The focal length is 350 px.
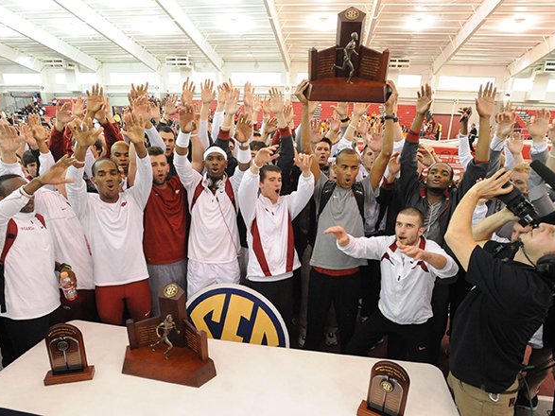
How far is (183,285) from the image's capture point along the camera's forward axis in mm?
3052

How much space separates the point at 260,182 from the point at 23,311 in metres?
1.80

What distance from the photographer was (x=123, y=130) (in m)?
2.67

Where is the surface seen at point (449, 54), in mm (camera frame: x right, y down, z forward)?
(7538, -6730, 15401)

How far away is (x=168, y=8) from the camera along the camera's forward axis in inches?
466

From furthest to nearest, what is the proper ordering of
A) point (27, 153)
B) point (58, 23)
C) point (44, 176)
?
point (58, 23)
point (27, 153)
point (44, 176)

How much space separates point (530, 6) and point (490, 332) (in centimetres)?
1388

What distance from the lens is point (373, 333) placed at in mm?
2456

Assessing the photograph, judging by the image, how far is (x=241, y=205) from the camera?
2.67m

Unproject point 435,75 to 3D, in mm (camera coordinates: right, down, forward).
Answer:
(8308, -6988, 18495)

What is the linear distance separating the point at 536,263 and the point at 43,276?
270 cm

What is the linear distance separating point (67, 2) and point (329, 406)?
48.4ft

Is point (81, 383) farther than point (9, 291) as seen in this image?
No

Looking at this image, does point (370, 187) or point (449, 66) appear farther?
point (449, 66)

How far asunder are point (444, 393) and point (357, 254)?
1.05 metres

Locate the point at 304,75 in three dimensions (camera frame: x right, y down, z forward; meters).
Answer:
(1.49, -7.23, 19.13)

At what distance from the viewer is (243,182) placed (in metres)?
2.61

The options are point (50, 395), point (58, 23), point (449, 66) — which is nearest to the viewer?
point (50, 395)

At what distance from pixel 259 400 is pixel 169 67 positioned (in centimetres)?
2154

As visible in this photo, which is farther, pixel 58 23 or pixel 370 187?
pixel 58 23

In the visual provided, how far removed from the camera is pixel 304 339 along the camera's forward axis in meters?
3.12

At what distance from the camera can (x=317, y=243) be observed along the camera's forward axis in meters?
2.81

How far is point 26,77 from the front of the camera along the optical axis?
2185cm
